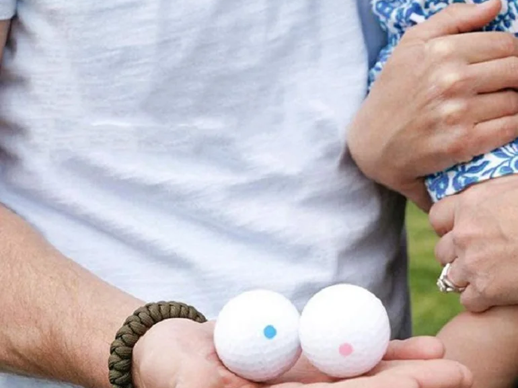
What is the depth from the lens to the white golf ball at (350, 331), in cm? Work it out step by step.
Edge pixels: (344, 284), (344, 378)
Actual span across the line of sight ≈ 5.0 cm
Span in pixels = 378 - 284 = 94 px
Focal length ≈ 2190 px
Depth = focal length · actual span / span in pixels = 2190 · 5.0 / 94 = 116.5 cm
